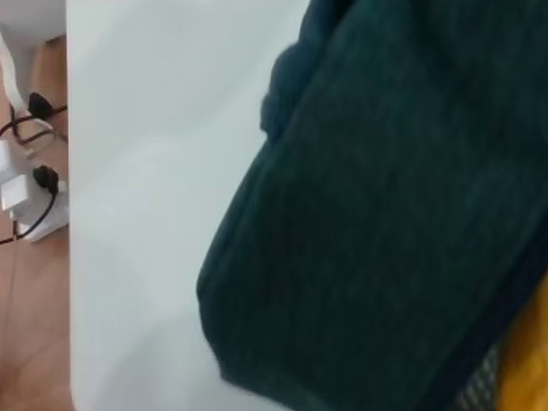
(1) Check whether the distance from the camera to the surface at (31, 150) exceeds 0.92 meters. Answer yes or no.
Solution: Yes.
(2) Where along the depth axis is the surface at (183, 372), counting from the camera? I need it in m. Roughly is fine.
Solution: 0.5
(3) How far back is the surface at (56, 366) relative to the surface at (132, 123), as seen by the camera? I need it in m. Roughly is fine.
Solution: 1.1
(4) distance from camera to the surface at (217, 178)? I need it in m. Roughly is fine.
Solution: 0.5
